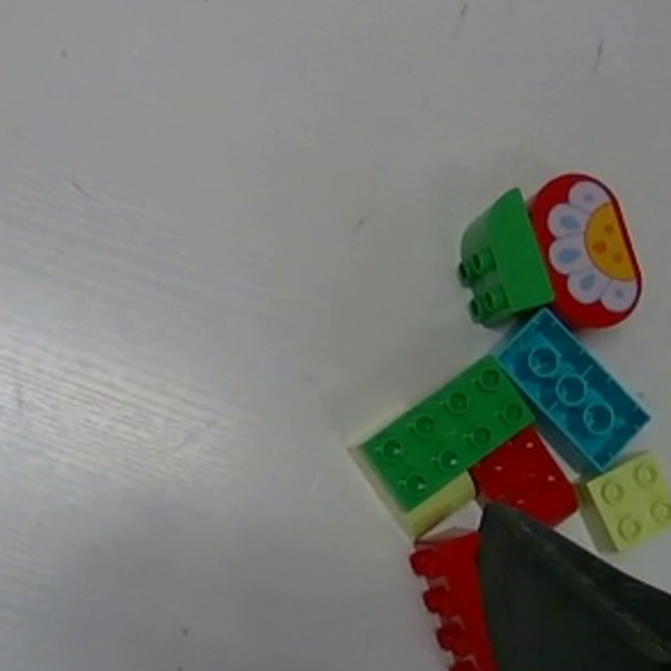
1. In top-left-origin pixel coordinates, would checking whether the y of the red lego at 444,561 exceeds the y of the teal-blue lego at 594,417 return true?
yes
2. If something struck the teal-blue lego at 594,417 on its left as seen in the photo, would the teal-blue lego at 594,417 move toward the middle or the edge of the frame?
the edge
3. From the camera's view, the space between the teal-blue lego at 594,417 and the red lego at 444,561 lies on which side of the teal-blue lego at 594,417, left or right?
left
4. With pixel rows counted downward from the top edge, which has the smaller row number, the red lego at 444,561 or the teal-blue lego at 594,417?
the teal-blue lego
